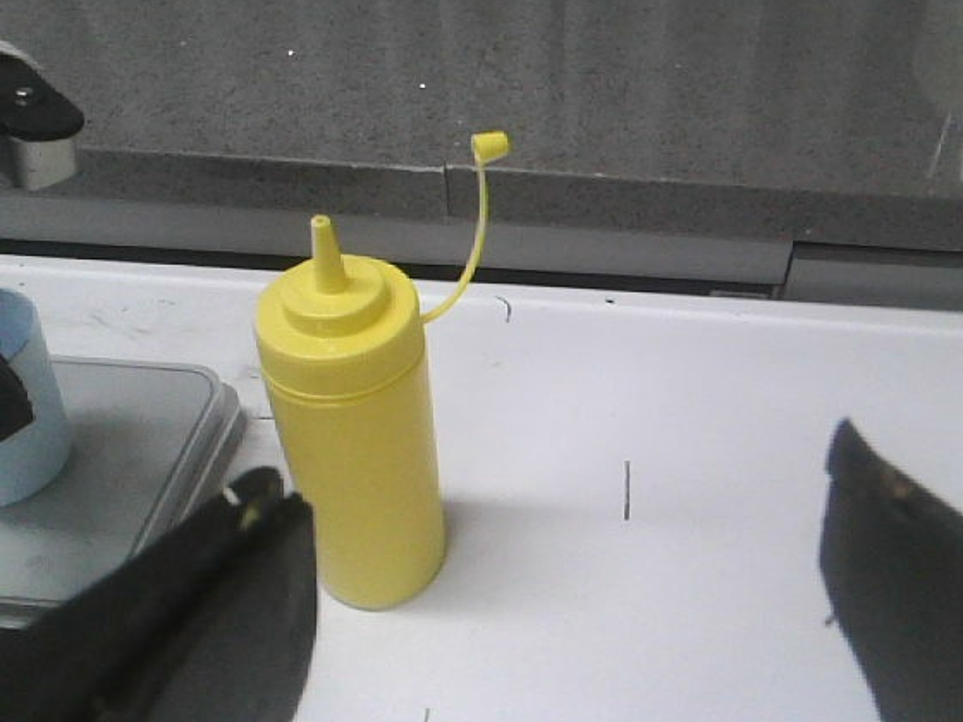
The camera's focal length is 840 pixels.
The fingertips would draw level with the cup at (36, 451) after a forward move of 0.239 m.
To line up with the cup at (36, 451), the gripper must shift left.
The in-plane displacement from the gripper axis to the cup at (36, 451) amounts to 0.237 m left and 0.135 m down.
